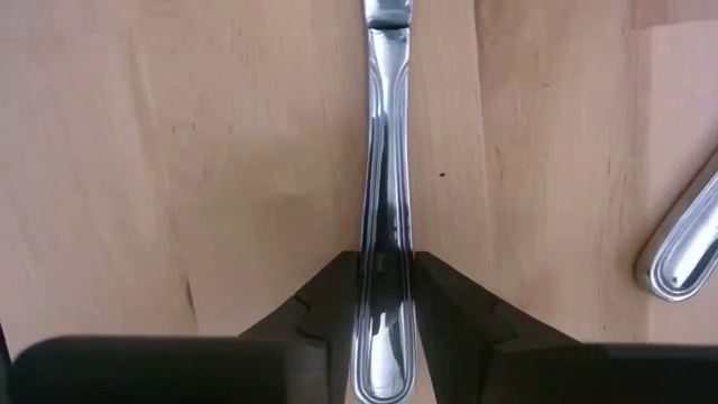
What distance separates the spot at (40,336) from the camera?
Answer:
It's about 11.3 centimetres away.
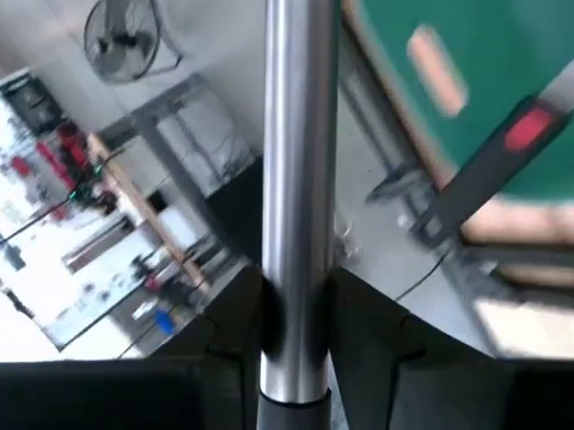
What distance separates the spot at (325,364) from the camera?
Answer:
It's about 9.5 centimetres away.
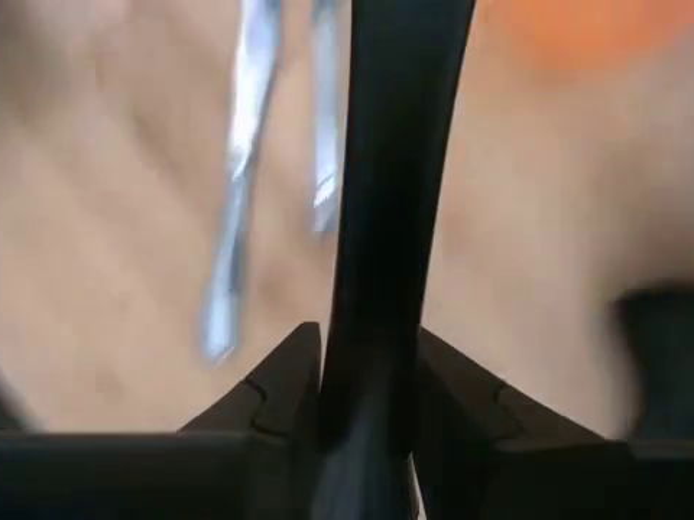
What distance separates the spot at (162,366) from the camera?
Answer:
It's about 25.4 centimetres away.
